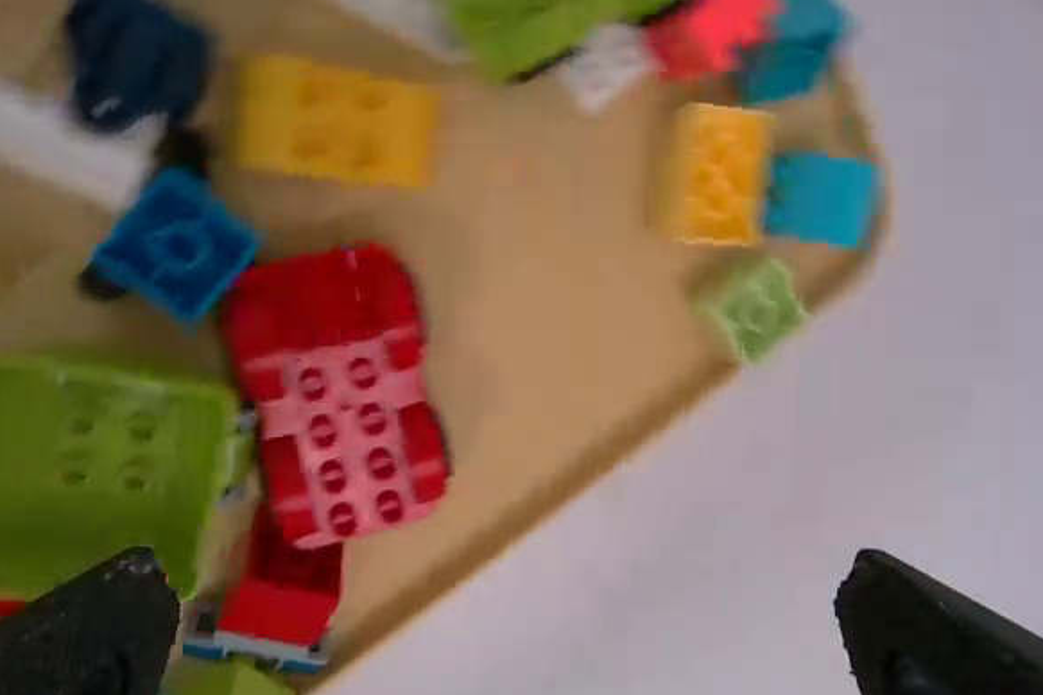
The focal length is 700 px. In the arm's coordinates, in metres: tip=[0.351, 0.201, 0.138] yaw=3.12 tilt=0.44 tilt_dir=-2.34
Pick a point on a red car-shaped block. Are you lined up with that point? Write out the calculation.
Red car-shaped block: pixel (344, 393)
Spot straight below the gripper: (371, 389)
Gap right in the image: about -0.009 m
Gap up in the image: about 0.000 m
Image right, in the arm's axes = (cos(yaw), sin(yaw)) = (cos(3.12), sin(3.12)) = (-1.000, 0.022)
Image up, in the arm's axes = (-sin(yaw), cos(yaw)) = (-0.022, -1.000)
Move = gap right * image right + gap up * image up = -0.009 * (-1.000, 0.022) + 0.000 * (-0.022, -1.000) = (0.009, 0.000) m
Goal = tip + move = (0.351, 0.201) + (0.009, 0.000) = (0.360, 0.201) m
Distance to move = sqrt(0.009^2 + 0.000^2) = 0.009 m
Lined up (within 0.02 m)? 0.009 < 0.02, so yes
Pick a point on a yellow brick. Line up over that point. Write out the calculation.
Yellow brick: pixel (336, 117)
Spot straight below the gripper: (371, 389)
Gap right in the image: about -0.009 m
Gap up in the image: about 0.084 m
Image right, in the arm's axes = (cos(yaw), sin(yaw)) = (cos(3.12), sin(3.12)) = (-1.000, 0.022)
Image up, in the arm's axes = (-sin(yaw), cos(yaw)) = (-0.022, -1.000)
Move = gap right * image right + gap up * image up = -0.009 * (-1.000, 0.022) + 0.084 * (-0.022, -1.000) = (0.007, -0.084) m
Goal = tip + move = (0.351, 0.201) + (0.007, -0.084) = (0.358, 0.117) m
Distance to move = sqrt(0.007^2 + (-0.084)^2) = 0.084 m
Lined up already (within 0.02 m)? 0.084 >= 0.02, so no
